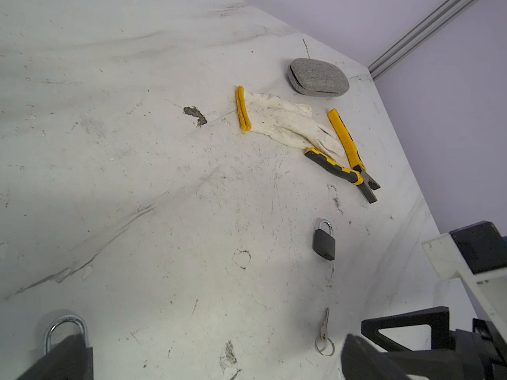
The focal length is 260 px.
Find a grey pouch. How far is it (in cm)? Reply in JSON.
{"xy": [317, 77], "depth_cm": 45.0}
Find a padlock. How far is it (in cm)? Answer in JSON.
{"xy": [70, 318], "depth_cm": 18.3}
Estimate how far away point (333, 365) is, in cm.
29.1
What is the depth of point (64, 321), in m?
0.18
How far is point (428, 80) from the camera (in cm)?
64.8
